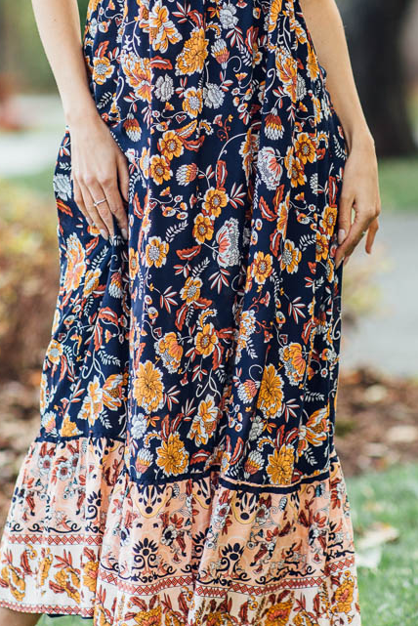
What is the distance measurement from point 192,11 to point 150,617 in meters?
1.09

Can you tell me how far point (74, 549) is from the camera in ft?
8.89

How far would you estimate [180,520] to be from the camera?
265 cm

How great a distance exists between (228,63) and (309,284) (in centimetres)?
44

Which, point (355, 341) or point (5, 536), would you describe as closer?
point (5, 536)

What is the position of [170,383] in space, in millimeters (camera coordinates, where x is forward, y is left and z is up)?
(2594, 69, -124)

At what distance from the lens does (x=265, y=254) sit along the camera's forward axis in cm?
259

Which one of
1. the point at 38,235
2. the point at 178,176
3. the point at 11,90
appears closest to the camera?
the point at 178,176

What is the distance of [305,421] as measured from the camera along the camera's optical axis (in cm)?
270

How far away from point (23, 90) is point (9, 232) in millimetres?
25370

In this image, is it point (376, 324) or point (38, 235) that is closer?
point (38, 235)

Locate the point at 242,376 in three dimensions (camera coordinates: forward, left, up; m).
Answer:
(2.62, -0.06, -0.11)

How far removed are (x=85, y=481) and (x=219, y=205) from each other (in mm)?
569

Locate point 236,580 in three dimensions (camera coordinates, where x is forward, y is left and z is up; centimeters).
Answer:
(270, -5, -49)

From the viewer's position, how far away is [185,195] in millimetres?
2570

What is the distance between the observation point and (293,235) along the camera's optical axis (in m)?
2.64

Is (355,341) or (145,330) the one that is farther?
(355,341)

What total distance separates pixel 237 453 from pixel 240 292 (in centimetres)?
29

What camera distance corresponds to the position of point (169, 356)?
2.59 meters

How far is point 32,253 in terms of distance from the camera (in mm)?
5807

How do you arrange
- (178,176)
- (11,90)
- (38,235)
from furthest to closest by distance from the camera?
(11,90) > (38,235) > (178,176)

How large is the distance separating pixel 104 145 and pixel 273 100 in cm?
32

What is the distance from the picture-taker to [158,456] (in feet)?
8.54
